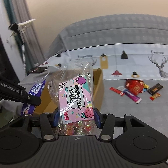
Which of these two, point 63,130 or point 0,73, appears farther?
point 0,73

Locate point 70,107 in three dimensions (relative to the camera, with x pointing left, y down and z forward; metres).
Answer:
(0.017, 0.029, 0.121)

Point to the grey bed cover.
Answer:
(143, 113)

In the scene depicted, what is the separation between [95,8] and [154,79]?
782 mm

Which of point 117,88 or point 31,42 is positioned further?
point 31,42

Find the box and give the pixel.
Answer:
[97,82]

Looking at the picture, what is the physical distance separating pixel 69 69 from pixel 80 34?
2.365 ft

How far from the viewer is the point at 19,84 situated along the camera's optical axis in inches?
18.66

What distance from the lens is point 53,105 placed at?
0.49 metres

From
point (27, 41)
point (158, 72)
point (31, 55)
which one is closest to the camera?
point (158, 72)

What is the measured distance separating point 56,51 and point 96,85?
0.56 m

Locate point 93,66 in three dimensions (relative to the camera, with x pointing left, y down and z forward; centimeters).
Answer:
(-7.8, -14.2, 78.1)

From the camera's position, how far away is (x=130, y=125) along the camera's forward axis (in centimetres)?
6.9

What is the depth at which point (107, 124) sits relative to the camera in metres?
0.07

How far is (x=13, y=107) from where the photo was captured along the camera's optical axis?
1.179ft

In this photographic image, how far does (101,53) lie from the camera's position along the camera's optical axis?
742 mm

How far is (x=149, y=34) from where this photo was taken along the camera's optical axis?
1.842ft

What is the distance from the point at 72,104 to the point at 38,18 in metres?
1.26

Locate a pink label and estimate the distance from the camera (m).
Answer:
(75,98), 0.126 m

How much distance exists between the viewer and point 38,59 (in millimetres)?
1082
